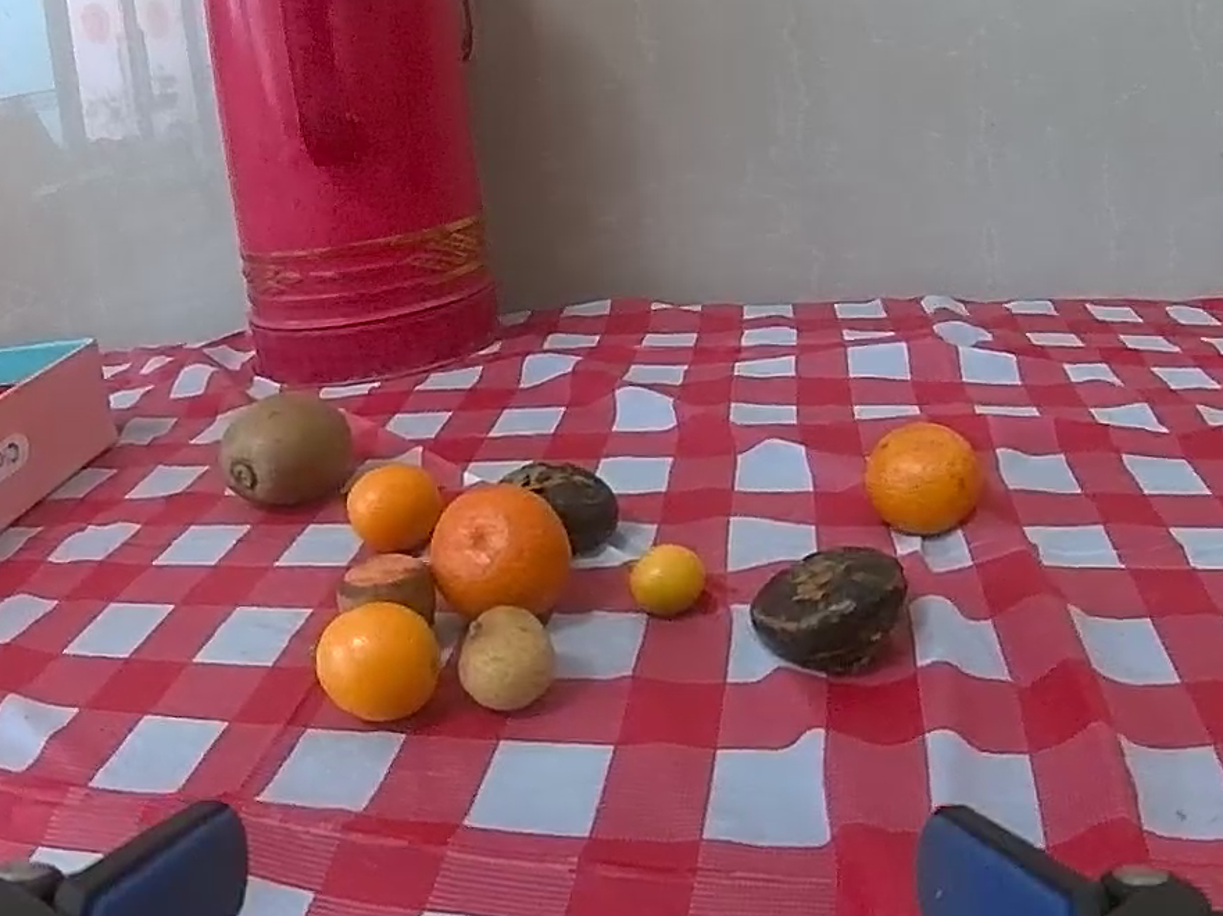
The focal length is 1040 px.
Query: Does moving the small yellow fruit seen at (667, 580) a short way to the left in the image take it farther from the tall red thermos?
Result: No
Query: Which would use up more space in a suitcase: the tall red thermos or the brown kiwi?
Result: The tall red thermos
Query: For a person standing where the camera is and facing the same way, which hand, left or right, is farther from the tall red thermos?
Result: Right
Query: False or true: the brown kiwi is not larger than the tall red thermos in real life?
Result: True
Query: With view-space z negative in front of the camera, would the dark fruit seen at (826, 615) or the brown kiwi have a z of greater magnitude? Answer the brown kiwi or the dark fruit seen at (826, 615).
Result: The brown kiwi
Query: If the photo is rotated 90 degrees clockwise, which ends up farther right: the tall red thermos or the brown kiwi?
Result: The tall red thermos
